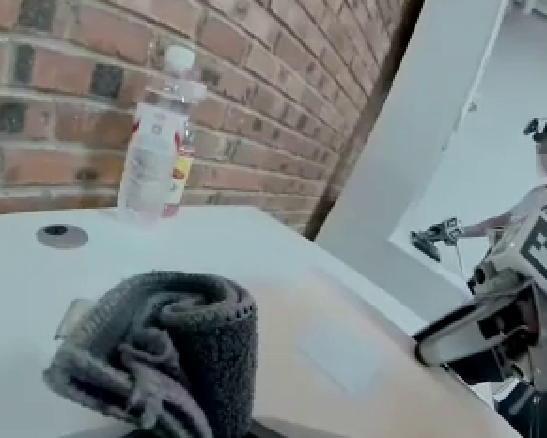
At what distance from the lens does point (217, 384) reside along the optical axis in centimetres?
7.1

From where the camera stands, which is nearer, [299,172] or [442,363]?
[442,363]

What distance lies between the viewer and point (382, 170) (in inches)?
42.19

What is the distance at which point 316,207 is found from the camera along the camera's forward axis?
1.225m

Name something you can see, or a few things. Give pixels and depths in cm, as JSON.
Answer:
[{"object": "bunched grey cloth", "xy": [170, 354], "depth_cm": 6.8}]

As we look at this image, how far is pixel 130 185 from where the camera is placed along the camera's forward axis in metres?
0.333

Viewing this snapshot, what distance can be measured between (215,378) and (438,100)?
3.871ft

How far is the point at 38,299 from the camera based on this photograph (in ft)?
0.565

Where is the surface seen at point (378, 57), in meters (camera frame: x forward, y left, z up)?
(1.012, -0.391, 0.585)

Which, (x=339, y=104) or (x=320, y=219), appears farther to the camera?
(x=320, y=219)

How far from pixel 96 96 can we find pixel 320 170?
0.832 metres

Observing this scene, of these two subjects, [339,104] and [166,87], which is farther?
[339,104]

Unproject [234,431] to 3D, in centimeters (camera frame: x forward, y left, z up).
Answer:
(7.3, 1.0, -6.6)

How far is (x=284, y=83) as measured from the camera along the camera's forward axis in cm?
63.6

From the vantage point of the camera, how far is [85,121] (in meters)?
0.312

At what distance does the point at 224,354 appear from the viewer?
2.94 inches

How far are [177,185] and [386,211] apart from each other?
0.857 metres

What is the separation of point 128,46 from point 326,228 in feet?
3.183
